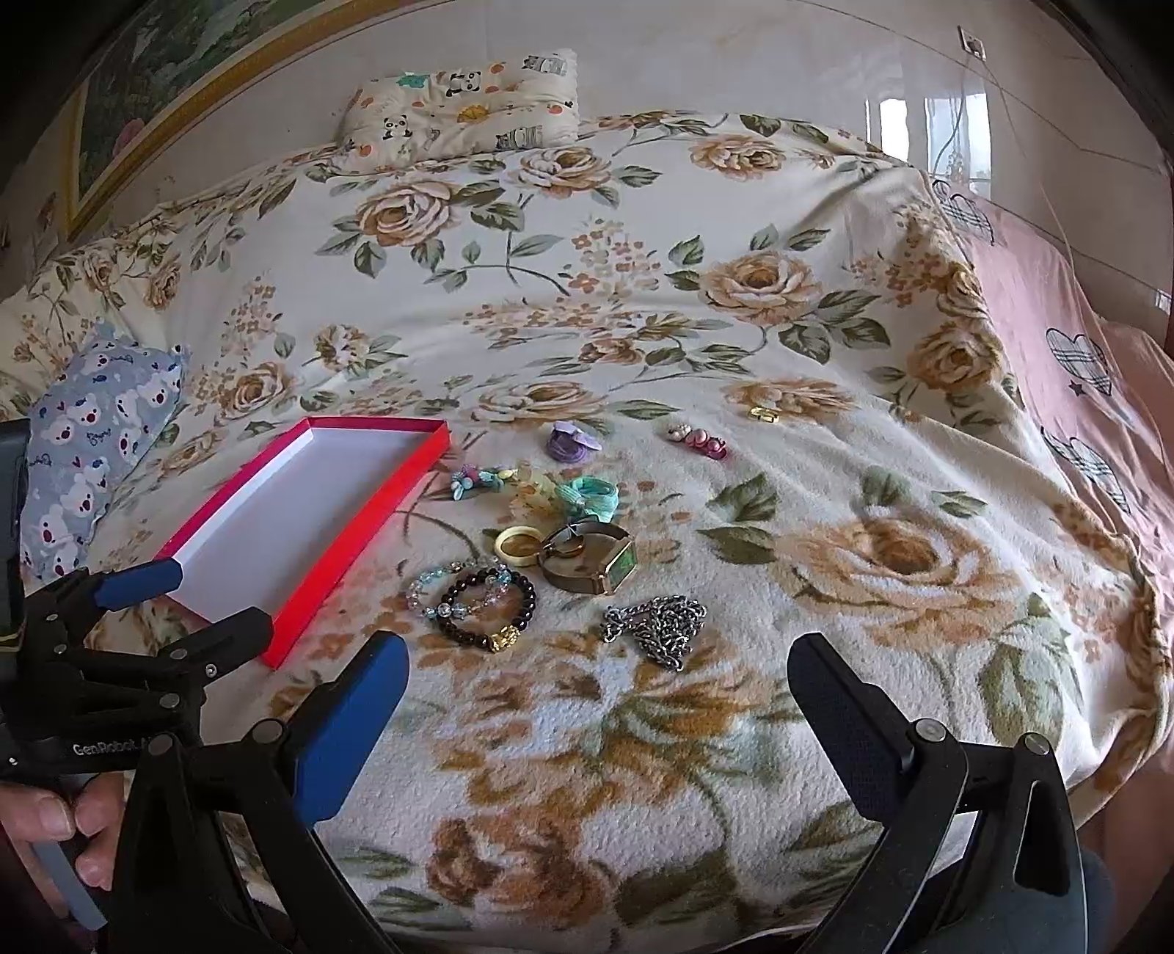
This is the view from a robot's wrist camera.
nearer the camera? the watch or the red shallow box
The watch.
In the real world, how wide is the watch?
2.6 inches.
